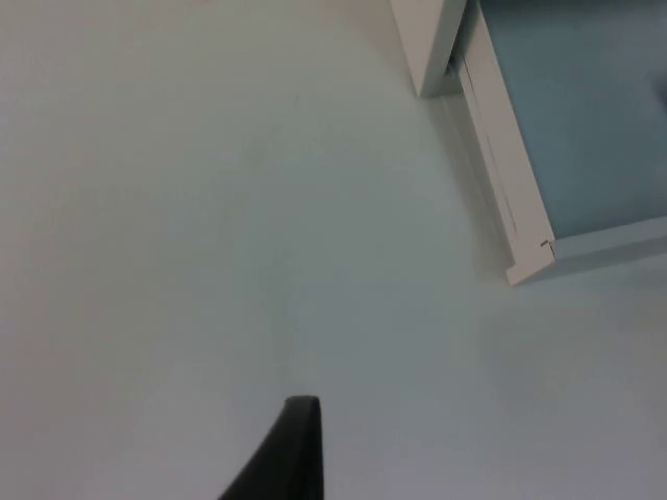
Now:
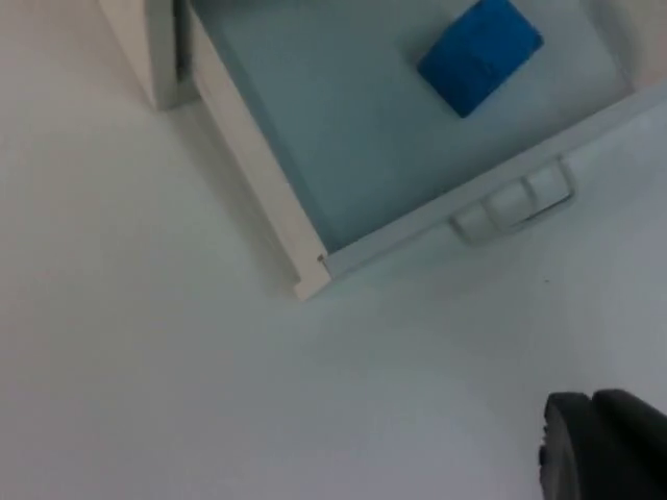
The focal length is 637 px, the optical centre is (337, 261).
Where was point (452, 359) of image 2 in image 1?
[645, 379]
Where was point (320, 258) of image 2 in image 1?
[544, 243]
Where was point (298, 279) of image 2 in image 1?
[512, 263]
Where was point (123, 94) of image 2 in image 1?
[394, 79]
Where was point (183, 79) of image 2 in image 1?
[450, 73]
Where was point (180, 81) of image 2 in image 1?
[447, 74]
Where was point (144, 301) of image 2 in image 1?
[373, 250]
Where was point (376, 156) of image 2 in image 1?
[610, 174]
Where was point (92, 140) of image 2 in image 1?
[361, 111]
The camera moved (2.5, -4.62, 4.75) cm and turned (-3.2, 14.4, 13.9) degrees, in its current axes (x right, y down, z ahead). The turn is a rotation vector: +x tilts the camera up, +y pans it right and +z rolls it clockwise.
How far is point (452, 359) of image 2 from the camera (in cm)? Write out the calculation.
In image 1: (645, 379)
Lens distortion: small
With the camera's turn undone = (645, 379) rotated by (3.2, -14.4, -13.9) degrees = (479, 282)
Parallax in y = 282 − 359 = -77 px
Pixels from centre = 282 − 261 = 21 px
Depth = (focal length × move down − pixels from centre × move ahead) / parallax = (637 × (-4.62) − 21 × 4.75) / (-77) = (-2942.94 − 99.75) / (-77) = -3042.69 / (-77) = 39.5 cm
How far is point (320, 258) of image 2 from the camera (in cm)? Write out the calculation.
In image 1: (544, 243)
Lens distortion: small
With the camera's turn undone = (544, 243) rotated by (3.2, -14.4, -13.9) degrees = (365, 181)
Parallax in y = 181 − 258 = -77 px
Pixels from centre = 181 − 261 = -80 px
Depth = (focal length × move down − pixels from centre × move ahead) / parallax = (637 × (-4.62) − (-80) × 4.75) / (-77) = (-2942.94 − (-380)) / (-77) = -2562.94 / (-77) = 33.3 cm
